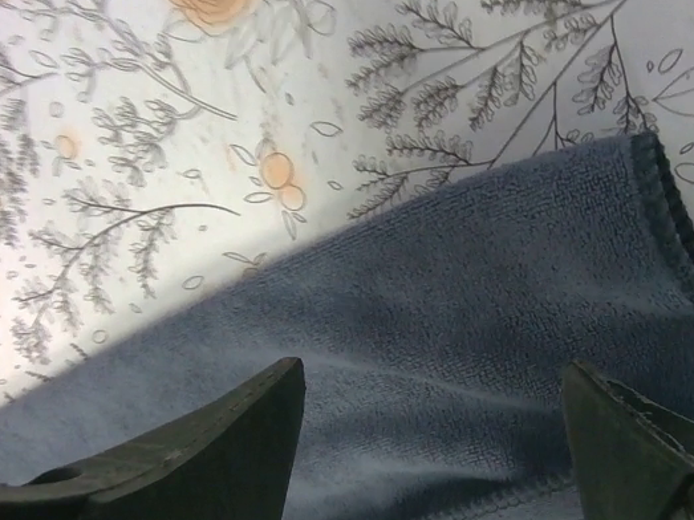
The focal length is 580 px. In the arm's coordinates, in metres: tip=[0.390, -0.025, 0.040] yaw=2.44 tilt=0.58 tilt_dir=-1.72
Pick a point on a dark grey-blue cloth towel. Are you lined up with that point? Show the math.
Dark grey-blue cloth towel: at (534, 269)
Going straight down, the gripper lands at: (469, 315)
Gap right in the picture ~ 0.019 m
Gap up in the picture ~ 0.018 m
Picture right, in the arm's axes = (cos(yaw), sin(yaw)) = (cos(2.44), sin(2.44)) = (-0.764, 0.645)
Picture up, in the arm's axes = (-sin(yaw), cos(yaw)) = (-0.645, -0.764)
Move = gap right * picture right + gap up * picture up = 0.019 * (-0.764, 0.645) + 0.018 * (-0.645, -0.764) = (-0.026, -0.001) m
Target = tip + move = (0.390, -0.025) + (-0.026, -0.001) = (0.364, -0.026) m
Length of the move = sqrt((-0.026)**2 + (-0.001)**2) = 0.026 m
Lined up (within 0.02 m)? 0.026 >= 0.02, so no
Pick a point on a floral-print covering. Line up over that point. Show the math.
Floral-print covering: at (134, 128)
Going straight down, the gripper lands at: (469, 315)
Gap right in the picture ~ -0.126 m
Gap up in the picture ~ 0.052 m
Picture right, in the arm's axes = (cos(yaw), sin(yaw)) = (cos(2.44), sin(2.44)) = (-0.764, 0.645)
Picture up, in the arm's axes = (-sin(yaw), cos(yaw)) = (-0.645, -0.764)
Move = gap right * picture right + gap up * picture up = -0.126 * (-0.764, 0.645) + 0.052 * (-0.645, -0.764) = (0.063, -0.121) m
Target = tip + move = (0.390, -0.025) + (0.063, -0.121) = (0.453, -0.146) m
Length of the move = sqrt(0.063**2 + (-0.121)**2) = 0.136 m
Lined up before the move (within 0.02 m)? 0.136 >= 0.02, so no
